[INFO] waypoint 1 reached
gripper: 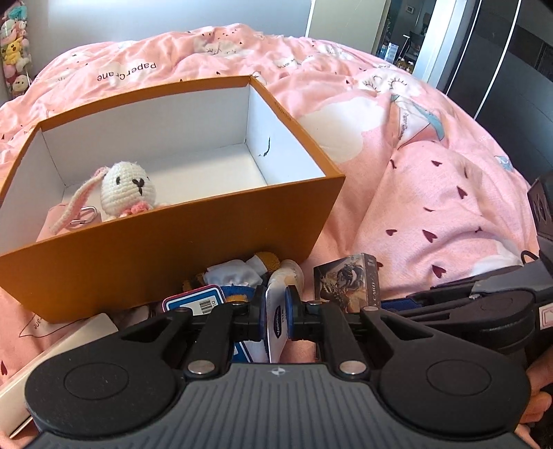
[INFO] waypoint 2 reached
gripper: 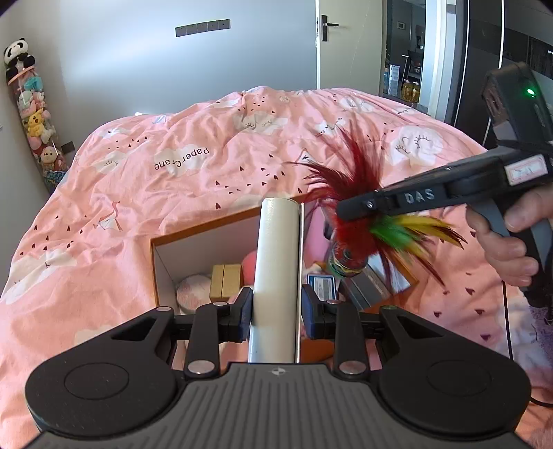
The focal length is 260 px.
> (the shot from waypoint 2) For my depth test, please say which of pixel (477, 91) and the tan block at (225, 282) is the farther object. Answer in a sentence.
I think pixel (477, 91).
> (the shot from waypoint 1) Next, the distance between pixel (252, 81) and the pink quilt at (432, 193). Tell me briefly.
Approximately 25.8 centimeters.
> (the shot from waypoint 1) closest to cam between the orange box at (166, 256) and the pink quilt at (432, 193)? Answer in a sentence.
The orange box is nearer.
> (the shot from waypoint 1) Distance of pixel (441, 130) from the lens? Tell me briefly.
About 32.0 centimeters from the camera.
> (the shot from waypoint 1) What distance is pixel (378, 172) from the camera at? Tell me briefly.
Roughly 27.4 centimeters from the viewpoint.
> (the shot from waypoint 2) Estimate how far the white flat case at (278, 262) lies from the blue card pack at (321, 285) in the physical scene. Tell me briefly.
Approximately 20.2 centimeters.
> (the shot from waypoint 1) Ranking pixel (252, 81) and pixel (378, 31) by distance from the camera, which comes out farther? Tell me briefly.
Probably pixel (378, 31).
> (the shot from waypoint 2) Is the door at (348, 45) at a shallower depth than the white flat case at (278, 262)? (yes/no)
no
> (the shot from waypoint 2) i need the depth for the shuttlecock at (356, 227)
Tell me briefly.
Approximately 21.4 centimeters.
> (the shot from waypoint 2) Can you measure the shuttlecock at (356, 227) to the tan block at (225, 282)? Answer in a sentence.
It's about 21.3 centimeters.
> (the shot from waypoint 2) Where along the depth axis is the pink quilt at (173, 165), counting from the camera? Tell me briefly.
Somewhere near 67.5 centimeters.
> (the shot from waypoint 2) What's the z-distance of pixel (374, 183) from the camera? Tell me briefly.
Maybe 21.3 centimeters.
